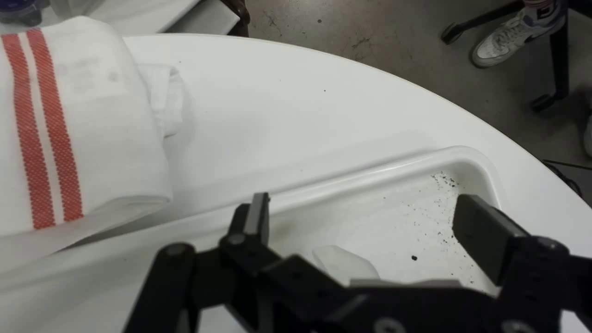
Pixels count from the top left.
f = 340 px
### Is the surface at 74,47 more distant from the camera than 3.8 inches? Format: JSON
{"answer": true}

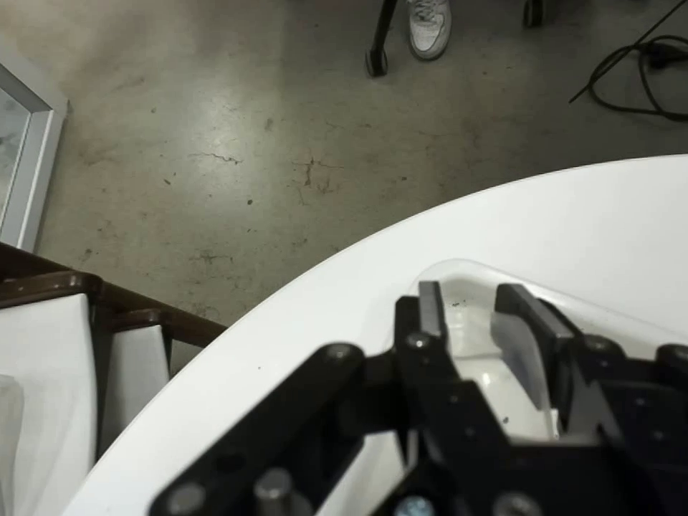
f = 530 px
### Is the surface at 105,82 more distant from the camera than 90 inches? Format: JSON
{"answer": false}

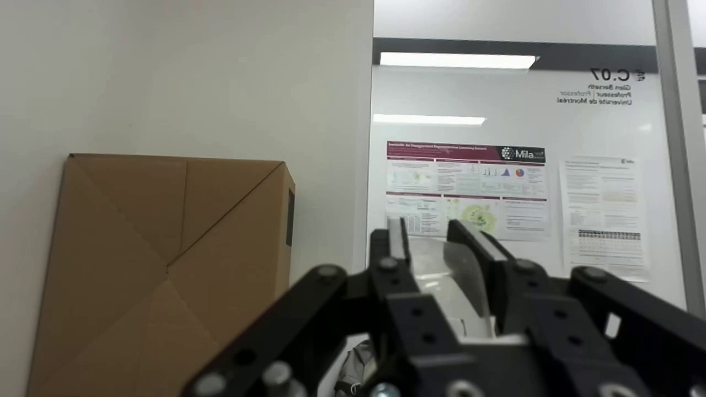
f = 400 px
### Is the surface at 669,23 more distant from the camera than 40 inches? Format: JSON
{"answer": true}

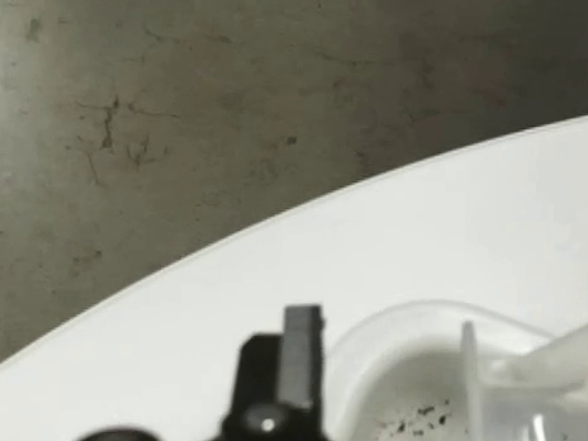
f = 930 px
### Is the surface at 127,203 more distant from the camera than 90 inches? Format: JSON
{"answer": false}

